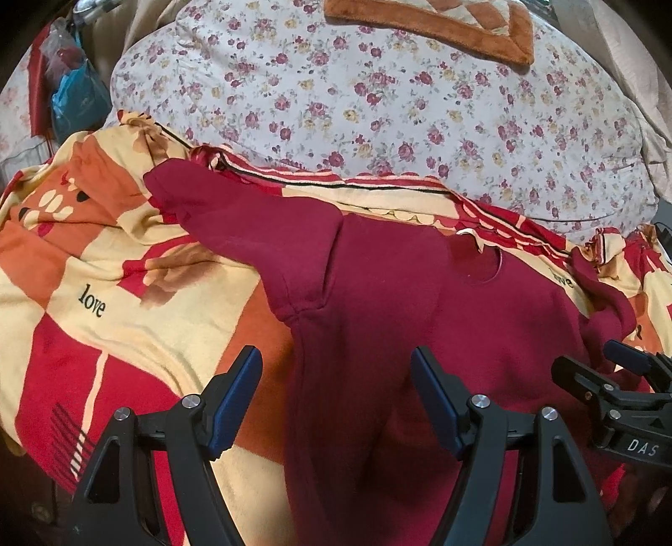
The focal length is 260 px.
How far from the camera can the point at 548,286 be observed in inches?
10.05

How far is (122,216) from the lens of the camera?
243 mm

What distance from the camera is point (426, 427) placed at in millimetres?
123

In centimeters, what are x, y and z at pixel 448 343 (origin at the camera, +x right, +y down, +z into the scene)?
(8.7, 4.7, 18.2)

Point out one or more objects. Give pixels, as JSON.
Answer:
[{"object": "patterned blanket", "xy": [110, 294]}]

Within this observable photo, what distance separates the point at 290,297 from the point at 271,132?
0.325 meters

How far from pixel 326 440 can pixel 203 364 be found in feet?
0.337

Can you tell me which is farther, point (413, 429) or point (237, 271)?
point (237, 271)

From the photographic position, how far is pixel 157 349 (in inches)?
6.18

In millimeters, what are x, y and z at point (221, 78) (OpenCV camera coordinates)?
(-214, -378, 334)

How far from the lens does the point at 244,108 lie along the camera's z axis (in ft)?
1.143

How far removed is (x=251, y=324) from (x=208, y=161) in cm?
31.8

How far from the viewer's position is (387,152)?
359 mm

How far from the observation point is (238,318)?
197mm

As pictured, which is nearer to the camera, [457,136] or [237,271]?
[237,271]

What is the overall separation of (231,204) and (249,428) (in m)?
0.272

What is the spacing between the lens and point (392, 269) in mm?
215

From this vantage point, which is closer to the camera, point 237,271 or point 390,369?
point 390,369
